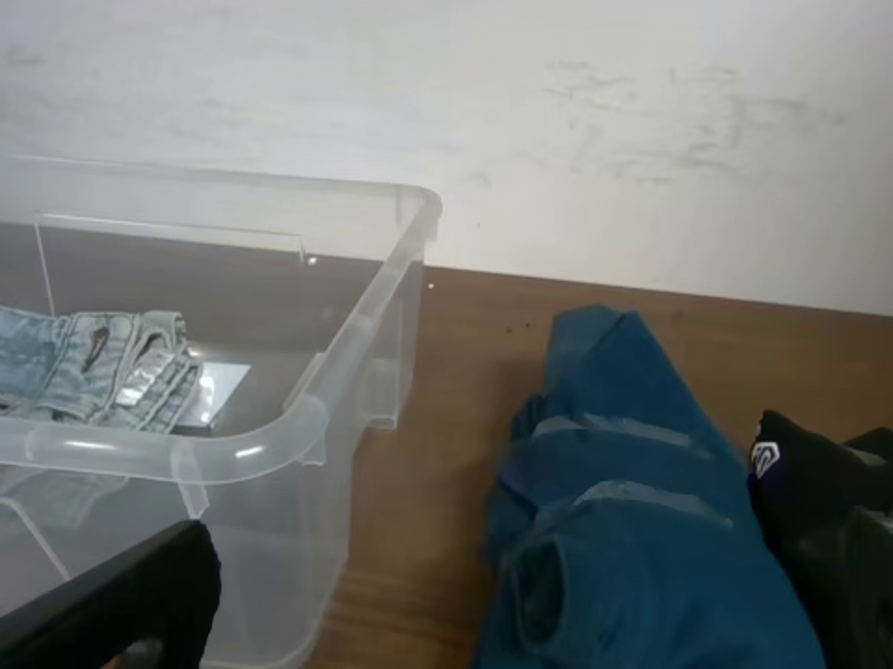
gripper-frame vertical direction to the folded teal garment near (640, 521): Down
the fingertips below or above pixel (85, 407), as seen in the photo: Below
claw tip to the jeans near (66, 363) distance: 14 inches
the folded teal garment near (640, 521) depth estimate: 9 inches
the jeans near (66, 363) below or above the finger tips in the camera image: Above
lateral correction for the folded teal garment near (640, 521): Right
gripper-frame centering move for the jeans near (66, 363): Left 10 inches, down 3 inches
